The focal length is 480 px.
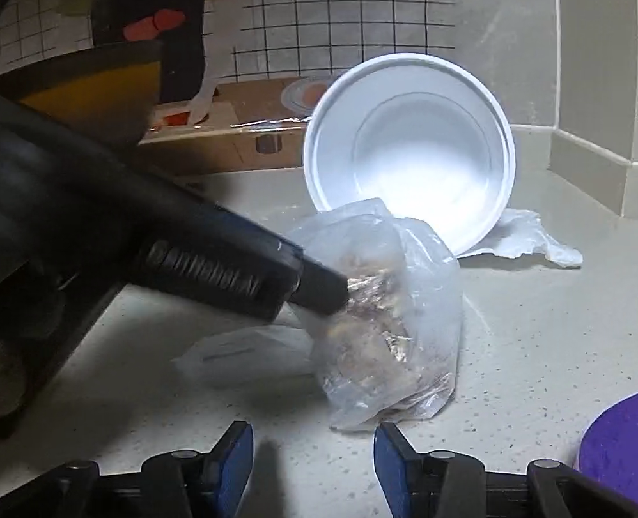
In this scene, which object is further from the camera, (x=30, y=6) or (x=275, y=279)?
(x=30, y=6)

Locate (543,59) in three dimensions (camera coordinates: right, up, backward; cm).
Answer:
(29.9, 27.8, -55.4)

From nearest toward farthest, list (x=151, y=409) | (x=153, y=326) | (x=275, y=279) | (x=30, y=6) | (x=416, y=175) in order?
(x=275, y=279) → (x=151, y=409) → (x=153, y=326) → (x=416, y=175) → (x=30, y=6)

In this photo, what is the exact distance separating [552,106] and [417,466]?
0.622m

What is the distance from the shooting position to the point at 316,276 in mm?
165

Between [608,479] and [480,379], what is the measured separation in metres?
0.099

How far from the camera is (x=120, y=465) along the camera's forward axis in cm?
16.8

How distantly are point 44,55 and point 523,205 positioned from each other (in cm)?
65.7

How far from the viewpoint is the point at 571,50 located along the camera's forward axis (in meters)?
0.510

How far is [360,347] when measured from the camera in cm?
17.8

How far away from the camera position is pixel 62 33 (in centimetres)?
55.3

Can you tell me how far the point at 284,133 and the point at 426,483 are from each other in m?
0.553

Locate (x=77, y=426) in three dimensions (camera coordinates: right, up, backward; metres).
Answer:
(-0.112, -0.074, -0.189)

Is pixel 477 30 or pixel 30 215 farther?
pixel 477 30

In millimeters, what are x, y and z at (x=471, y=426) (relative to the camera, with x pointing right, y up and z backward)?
(63, -68, -180)

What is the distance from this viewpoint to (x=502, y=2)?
528 millimetres

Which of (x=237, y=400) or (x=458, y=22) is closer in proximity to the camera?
(x=237, y=400)

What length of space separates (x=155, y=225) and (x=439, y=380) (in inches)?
5.00

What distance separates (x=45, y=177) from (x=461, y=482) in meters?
0.116

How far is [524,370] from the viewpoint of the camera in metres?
0.212

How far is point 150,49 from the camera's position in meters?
0.337

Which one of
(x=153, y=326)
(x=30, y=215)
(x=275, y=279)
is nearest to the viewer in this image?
(x=30, y=215)

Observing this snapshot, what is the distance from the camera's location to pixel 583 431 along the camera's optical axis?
17.0 cm
